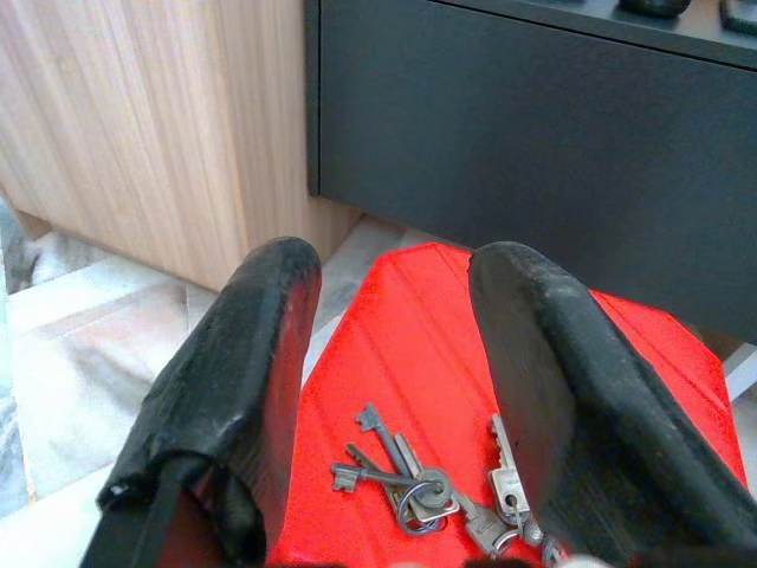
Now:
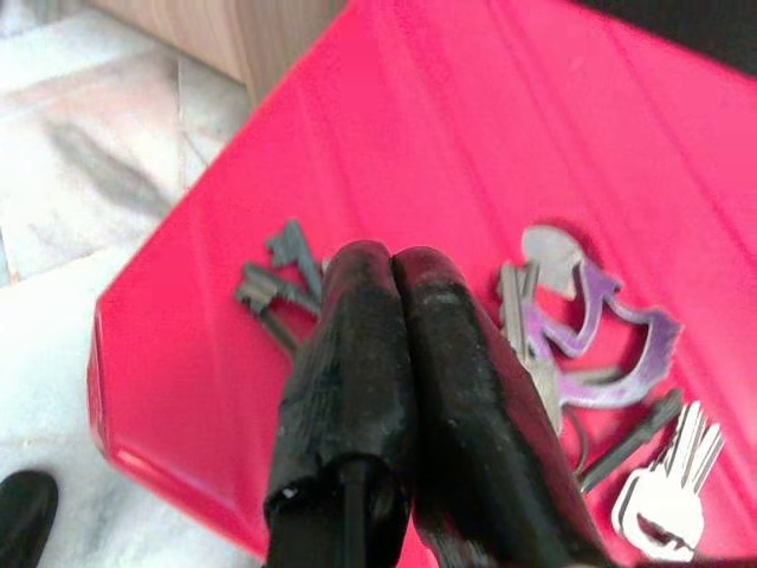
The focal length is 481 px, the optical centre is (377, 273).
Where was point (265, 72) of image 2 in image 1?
hidden
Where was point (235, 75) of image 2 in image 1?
hidden
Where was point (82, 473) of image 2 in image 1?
out of view
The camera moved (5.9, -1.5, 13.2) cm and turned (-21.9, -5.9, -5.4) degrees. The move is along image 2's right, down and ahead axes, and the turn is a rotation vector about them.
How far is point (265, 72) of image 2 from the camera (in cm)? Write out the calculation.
Match in image 1: hidden, so can't triangulate
Estimated depth ≈ 63.5 cm
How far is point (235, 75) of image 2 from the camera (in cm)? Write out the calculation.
Match in image 1: hidden, so can't triangulate
Estimated depth ≈ 63.5 cm
